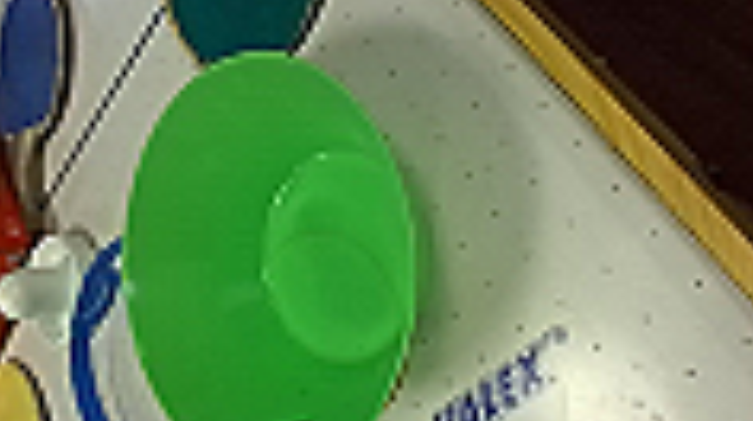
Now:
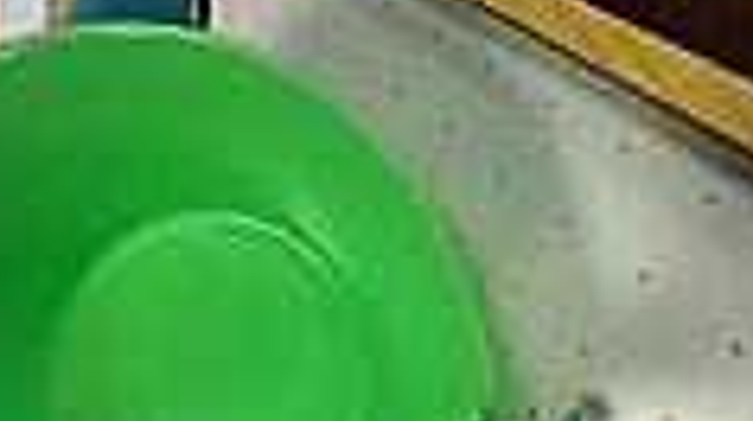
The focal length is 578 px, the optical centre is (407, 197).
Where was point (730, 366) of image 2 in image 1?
[639, 327]
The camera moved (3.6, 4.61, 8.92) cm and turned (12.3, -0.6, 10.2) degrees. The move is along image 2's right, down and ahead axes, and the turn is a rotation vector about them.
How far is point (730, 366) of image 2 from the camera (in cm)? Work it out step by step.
Match in image 1: (639, 327)
Lens distortion: small
Without the rotation = (639, 327) rotated by (-12.3, 0.6, -10.2) degrees = (694, 418)
Disparity in y = 418 - 366 = 52 px
Pixels from centre = 418 - 197 = 221 px
Depth = (focal length × move down - pixels from centre × move ahead) / disparity = (578 × 4.61 - 221 × 8.92) / 52 = (2664.58 - 1971.32) / 52 = 693.26 / 52 = 13.3 cm
